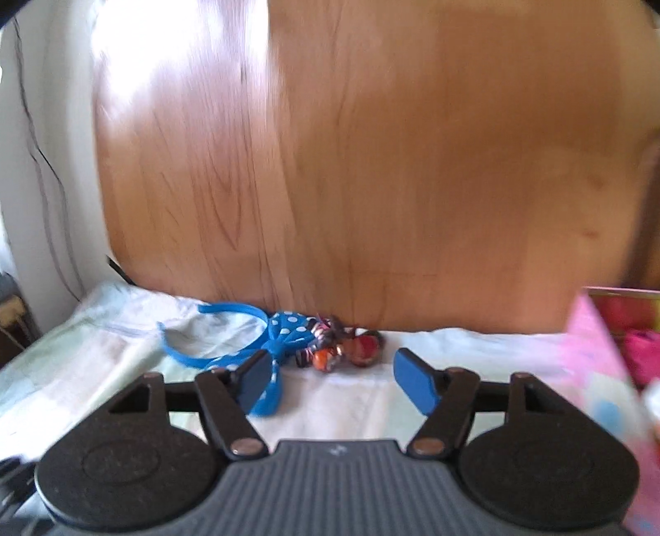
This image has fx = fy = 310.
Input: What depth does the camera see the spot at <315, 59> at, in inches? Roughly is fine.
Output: 8in
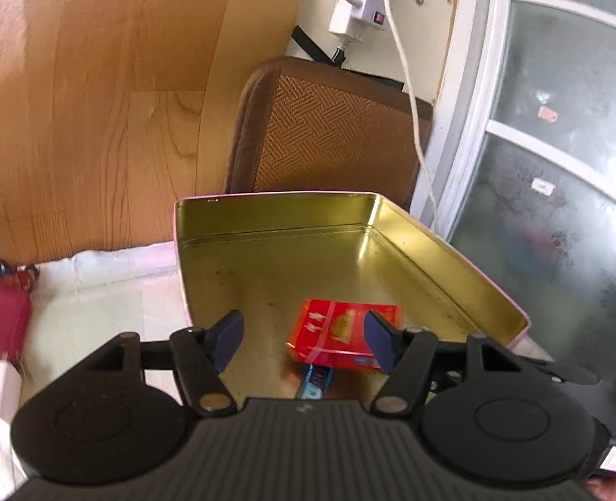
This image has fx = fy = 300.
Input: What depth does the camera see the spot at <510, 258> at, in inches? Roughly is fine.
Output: 17in
